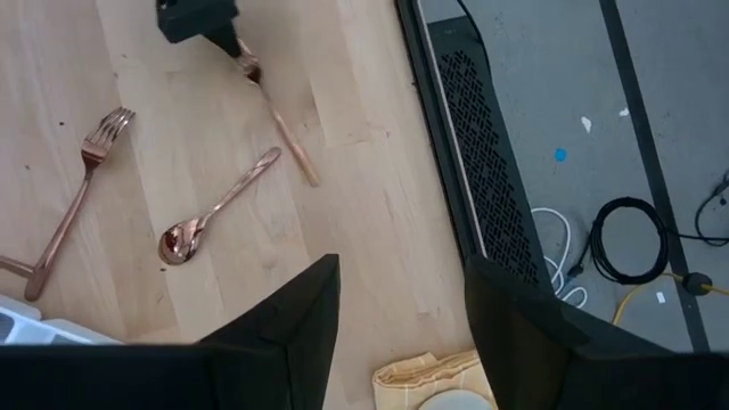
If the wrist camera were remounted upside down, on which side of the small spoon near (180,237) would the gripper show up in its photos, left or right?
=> left
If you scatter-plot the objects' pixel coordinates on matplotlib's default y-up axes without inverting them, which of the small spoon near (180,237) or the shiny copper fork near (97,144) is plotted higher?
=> the small spoon
